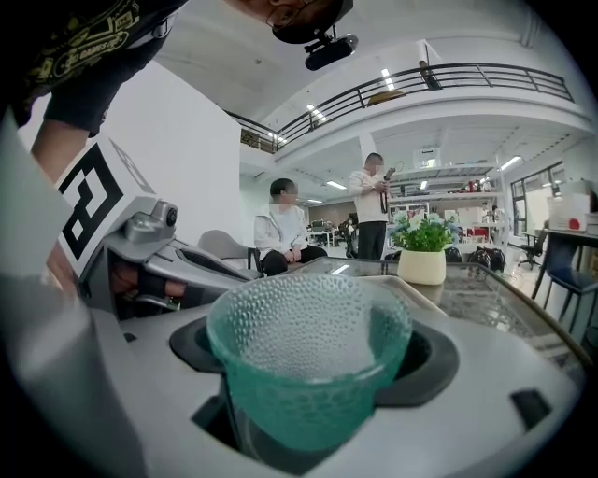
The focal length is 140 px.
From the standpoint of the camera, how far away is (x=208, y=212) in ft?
3.807

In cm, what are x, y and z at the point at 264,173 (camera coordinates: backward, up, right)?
(-406.2, 195.9, -115.9)

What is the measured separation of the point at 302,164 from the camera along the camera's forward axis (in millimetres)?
3689

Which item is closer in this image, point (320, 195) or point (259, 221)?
point (259, 221)

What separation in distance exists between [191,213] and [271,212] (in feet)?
2.323

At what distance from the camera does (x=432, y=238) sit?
27.4cm

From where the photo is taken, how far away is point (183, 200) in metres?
0.962

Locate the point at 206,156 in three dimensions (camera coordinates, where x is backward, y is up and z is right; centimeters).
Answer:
(-113.4, 79.7, -94.5)

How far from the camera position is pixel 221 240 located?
118.6 centimetres

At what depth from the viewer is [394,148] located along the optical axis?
285.2 cm

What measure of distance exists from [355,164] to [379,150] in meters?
0.872

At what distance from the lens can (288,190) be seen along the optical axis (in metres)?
1.248

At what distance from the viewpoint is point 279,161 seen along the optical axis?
11.301 feet

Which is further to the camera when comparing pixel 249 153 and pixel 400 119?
pixel 249 153

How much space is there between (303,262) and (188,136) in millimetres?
1619

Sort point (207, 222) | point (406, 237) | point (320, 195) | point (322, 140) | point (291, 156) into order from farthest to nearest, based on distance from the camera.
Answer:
point (320, 195) → point (291, 156) → point (322, 140) → point (207, 222) → point (406, 237)

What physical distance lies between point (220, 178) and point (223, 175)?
2.62 inches

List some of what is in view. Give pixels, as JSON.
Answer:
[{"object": "cup", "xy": [308, 356]}]
